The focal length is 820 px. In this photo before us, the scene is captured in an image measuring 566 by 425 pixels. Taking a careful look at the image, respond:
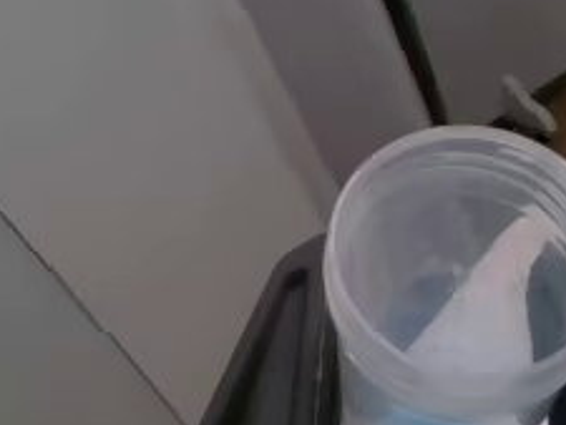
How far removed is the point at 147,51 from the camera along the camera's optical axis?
3.085ft

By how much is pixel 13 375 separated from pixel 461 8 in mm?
1128

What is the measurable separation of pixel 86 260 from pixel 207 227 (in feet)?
0.625

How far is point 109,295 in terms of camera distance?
1191 mm

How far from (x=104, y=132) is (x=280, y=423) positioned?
961mm

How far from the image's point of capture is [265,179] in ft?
3.343

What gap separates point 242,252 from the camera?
1.107 metres

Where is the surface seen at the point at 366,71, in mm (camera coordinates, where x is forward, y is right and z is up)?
(1213, 125, 204)

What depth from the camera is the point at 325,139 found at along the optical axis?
127.9 cm

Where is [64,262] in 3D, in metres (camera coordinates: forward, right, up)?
(1.161, -0.301, -0.073)

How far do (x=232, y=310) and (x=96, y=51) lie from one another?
0.415 m

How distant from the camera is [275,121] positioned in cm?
98.1

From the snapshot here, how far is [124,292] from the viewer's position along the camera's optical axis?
3.888ft

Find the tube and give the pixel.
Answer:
[449,416]

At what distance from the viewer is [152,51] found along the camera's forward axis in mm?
939
